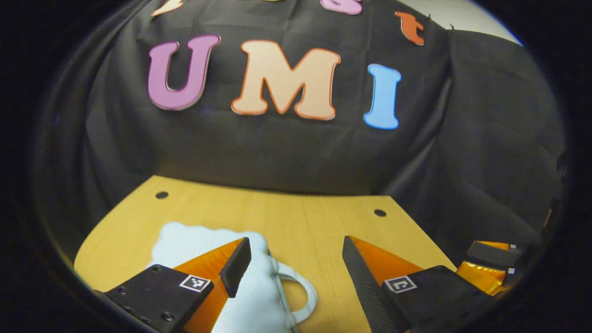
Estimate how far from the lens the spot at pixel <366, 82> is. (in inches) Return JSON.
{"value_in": 21.2}

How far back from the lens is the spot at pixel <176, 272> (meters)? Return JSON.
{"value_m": 0.065}

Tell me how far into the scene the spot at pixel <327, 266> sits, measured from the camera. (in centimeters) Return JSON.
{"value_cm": 38.5}

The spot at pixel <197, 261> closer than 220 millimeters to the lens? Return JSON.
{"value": true}

